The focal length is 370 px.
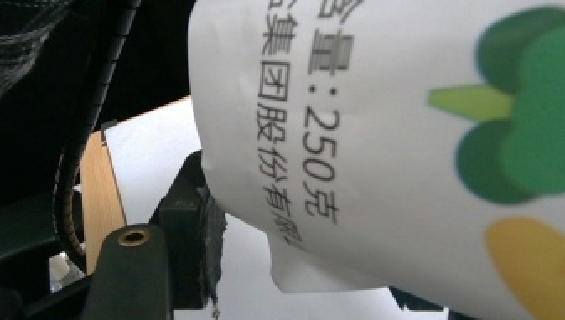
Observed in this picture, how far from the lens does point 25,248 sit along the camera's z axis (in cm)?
32.8

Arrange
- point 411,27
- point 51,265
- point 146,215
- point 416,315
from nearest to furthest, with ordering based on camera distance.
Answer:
point 411,27, point 416,315, point 146,215, point 51,265

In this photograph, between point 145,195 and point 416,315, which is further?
point 145,195

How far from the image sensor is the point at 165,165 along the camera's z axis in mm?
310

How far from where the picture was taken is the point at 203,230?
8.1cm

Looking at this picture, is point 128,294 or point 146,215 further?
point 146,215

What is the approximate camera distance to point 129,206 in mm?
274

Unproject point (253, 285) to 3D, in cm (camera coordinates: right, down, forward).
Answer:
(-1.6, 6.9, 20.0)

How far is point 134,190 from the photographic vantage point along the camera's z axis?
291mm

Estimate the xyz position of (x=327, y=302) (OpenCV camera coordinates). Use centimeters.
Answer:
(2.2, 7.2, 18.6)

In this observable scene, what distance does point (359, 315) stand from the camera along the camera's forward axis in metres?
0.18

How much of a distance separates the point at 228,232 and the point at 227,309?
0.05 metres

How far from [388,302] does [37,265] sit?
0.33 m

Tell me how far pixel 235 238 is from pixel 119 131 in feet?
0.72

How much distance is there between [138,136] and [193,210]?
1.015 feet

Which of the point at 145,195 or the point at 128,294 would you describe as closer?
the point at 128,294

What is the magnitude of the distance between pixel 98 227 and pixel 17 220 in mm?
146

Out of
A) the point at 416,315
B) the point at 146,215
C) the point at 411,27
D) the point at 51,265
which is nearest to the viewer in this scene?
the point at 411,27

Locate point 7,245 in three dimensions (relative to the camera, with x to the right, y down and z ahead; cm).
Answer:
(-26.0, 8.1, 33.0)

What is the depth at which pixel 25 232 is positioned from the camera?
0.34 meters

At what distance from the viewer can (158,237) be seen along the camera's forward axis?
7.2cm

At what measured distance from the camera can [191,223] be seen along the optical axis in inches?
3.12
